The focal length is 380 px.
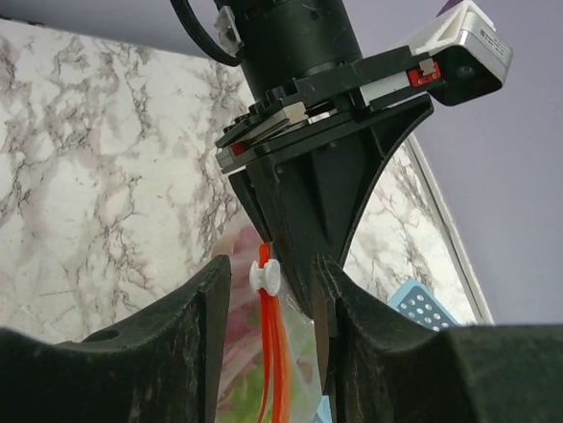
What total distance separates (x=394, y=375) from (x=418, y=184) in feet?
2.25

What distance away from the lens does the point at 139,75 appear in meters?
0.56

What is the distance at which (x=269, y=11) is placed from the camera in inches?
6.44

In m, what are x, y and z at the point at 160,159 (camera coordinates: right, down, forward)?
(-0.160, -0.069, 0.503)

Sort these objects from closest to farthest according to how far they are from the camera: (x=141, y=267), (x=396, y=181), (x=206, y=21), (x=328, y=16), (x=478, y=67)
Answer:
(x=328, y=16) → (x=478, y=67) → (x=141, y=267) → (x=206, y=21) → (x=396, y=181)

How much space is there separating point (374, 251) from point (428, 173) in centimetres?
24.7

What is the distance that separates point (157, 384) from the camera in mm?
62

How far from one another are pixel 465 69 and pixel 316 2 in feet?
0.30

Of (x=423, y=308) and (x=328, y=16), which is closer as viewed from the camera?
(x=328, y=16)

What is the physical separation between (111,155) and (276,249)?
1.240 ft

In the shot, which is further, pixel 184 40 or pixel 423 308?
pixel 184 40

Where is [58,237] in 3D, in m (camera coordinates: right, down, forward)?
(-0.239, 0.028, 0.406)

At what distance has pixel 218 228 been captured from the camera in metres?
0.48

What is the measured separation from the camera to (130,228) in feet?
1.45

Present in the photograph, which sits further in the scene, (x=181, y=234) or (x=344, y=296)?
(x=181, y=234)

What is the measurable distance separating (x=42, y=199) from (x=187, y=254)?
0.554ft

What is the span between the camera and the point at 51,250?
397mm

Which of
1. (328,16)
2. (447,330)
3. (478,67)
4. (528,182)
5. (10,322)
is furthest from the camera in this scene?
(528,182)

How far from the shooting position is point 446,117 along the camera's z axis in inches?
27.53

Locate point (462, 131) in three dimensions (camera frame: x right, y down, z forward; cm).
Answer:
(32.3, -14.2, 66.5)

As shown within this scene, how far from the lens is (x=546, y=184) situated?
0.53m

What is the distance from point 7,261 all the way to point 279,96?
36.7 centimetres

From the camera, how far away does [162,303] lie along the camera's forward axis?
0.314 ft
